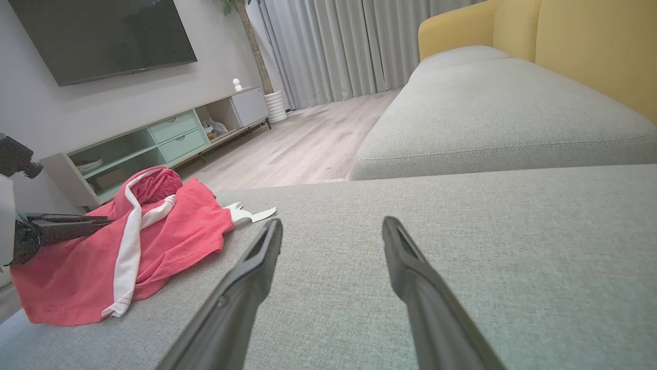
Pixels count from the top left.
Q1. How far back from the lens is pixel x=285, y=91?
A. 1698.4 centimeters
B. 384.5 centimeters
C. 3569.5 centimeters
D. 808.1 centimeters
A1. B. 384.5 centimeters

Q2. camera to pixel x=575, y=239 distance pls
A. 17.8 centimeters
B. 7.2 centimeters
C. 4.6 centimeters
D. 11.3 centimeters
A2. A. 17.8 centimeters

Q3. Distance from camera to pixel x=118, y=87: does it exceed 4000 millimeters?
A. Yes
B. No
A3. B. No

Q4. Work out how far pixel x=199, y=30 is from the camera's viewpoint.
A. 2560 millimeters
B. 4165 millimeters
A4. A. 2560 millimeters

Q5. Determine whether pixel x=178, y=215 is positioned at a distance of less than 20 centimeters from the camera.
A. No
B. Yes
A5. A. No

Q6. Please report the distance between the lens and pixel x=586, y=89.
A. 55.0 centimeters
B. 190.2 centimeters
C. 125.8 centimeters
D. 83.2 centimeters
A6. A. 55.0 centimeters

